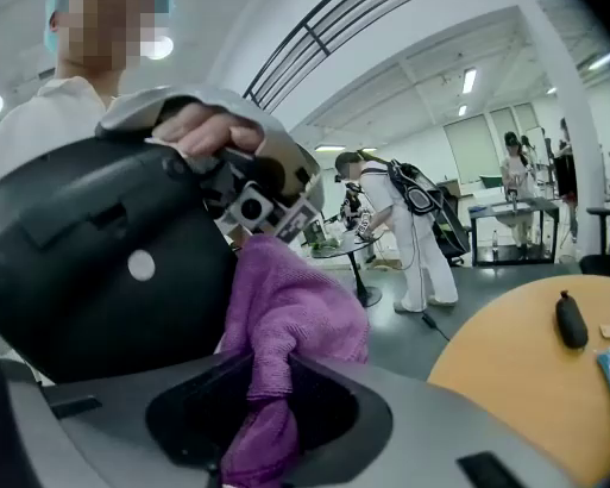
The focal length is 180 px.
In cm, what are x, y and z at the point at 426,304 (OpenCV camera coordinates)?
(111.4, 51.1, 145.6)

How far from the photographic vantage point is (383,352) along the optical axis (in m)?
1.162

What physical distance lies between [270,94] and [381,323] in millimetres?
3536

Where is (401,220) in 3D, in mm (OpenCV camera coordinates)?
(698, -174, 1259)

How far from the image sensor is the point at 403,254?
135.1 centimetres

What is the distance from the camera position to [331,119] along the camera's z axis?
2943mm

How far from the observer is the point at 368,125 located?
143.18 inches

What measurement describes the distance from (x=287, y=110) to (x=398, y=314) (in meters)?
2.925

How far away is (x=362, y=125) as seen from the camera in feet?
11.730

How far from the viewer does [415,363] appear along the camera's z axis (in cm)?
97.2

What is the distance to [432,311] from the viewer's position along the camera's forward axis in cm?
139.6

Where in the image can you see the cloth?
(289,311)

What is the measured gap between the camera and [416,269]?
134.3 cm

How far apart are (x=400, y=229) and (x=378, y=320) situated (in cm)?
82.8
